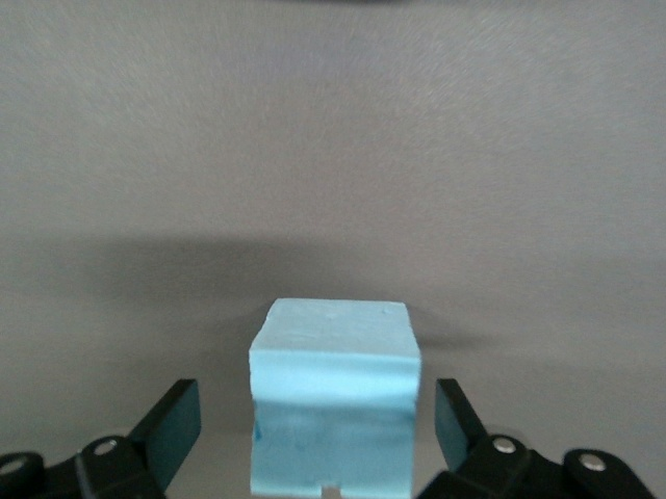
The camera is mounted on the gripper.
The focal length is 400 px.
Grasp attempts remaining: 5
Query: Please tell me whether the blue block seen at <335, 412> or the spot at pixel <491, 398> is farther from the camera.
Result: spot at pixel <491, 398>
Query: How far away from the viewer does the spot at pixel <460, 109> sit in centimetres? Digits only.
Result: 18.2
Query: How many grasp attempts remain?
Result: There are 5 grasp attempts remaining.
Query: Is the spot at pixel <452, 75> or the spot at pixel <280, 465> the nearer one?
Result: spot at pixel <280, 465>
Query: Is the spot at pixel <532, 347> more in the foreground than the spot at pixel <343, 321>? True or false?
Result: false
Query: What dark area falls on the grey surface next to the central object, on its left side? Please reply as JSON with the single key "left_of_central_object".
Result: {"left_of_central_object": "shadow"}
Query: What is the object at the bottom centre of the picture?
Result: A light blue block
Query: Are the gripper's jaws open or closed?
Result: The gripper's jaws are open.
